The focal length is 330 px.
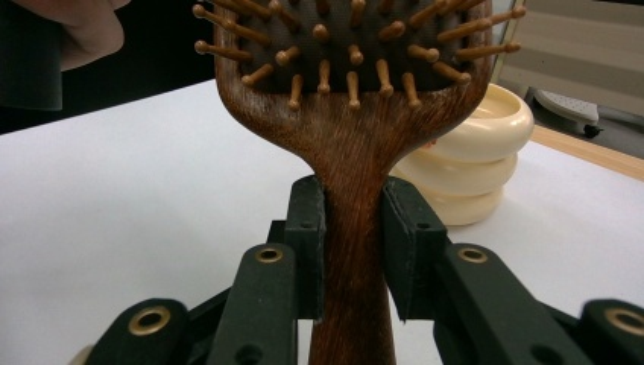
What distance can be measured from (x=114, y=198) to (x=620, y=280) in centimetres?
42.2

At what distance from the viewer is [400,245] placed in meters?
0.08

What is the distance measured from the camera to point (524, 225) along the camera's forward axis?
285 mm

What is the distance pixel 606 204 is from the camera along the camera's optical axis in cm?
30.9

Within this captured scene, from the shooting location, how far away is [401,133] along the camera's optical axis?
0.09 meters

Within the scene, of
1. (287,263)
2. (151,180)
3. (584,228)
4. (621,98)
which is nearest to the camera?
(287,263)

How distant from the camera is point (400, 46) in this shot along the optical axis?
8.3cm

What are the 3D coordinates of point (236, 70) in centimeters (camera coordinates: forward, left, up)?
(8.4, 2.2, 2.8)

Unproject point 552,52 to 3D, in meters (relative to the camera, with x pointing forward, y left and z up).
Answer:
(1.201, -0.847, 0.475)

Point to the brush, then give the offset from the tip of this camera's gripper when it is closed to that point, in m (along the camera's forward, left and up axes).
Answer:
(357, 145), offset (-0.025, -0.001, 0.016)

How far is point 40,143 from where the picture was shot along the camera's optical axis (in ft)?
1.24

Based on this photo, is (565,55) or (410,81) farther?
(565,55)

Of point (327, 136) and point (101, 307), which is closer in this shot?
point (327, 136)

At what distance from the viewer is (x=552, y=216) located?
0.967 feet

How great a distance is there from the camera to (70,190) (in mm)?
314

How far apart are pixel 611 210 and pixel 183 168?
41.8cm

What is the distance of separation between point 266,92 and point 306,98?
10 mm
